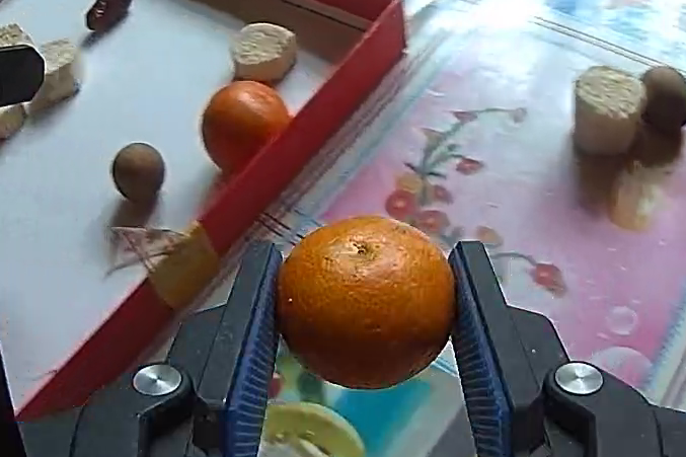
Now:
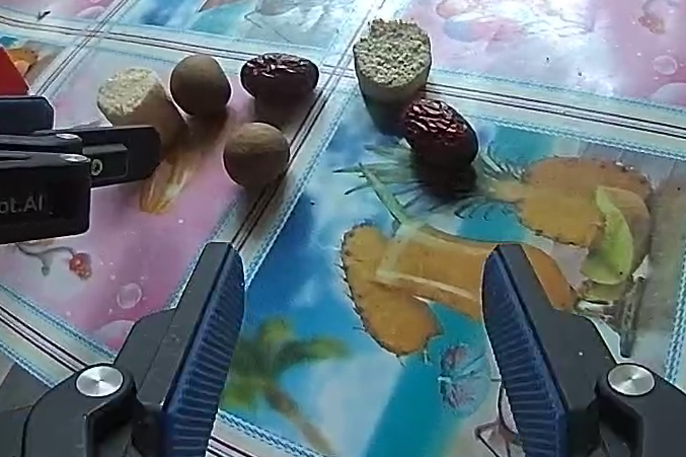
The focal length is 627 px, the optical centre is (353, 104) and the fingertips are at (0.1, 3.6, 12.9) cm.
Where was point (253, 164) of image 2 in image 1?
out of view
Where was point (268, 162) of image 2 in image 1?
out of view
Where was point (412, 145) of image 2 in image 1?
out of view
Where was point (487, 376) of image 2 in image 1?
out of view
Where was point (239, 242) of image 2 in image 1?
out of view
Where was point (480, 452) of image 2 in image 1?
out of view
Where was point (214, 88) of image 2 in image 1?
[683, 106]
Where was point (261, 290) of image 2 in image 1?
out of view
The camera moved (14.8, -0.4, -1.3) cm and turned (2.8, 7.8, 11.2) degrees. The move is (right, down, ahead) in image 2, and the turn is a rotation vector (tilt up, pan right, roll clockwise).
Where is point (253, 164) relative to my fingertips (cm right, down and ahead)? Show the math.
Match in image 1: out of view, so can't triangulate
Depth by eye ≈ 20.7 cm
Right of the camera = (x - centre x) * depth / focal length = (253 - 353) * 20.7 / 627 = -3.3 cm
Down from the camera = (y - centre y) * depth / focal length = (164 - 104) * 20.7 / 627 = 2.0 cm
Offset = (right, down, depth) - fingertips = (-3.3, 2.0, 20.7) - (0.1, 3.6, 12.9) = (-3.4, -1.6, 7.8) cm
If I closed now, would that point be between the fingertips? no
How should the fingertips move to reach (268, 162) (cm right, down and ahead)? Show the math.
Match in image 1: out of view, so can't triangulate
Depth by eye ≈ 20.8 cm
Right of the camera = (x - centre x) * depth / focal length = (268 - 353) * 20.8 / 627 = -2.8 cm
Down from the camera = (y - centre y) * depth / focal length = (162 - 104) * 20.8 / 627 = 1.9 cm
Offset = (right, down, depth) - fingertips = (-2.8, 1.9, 20.8) - (0.1, 3.6, 12.9) = (-2.9, -1.7, 7.9) cm
If I closed now, would that point be between the fingertips? no
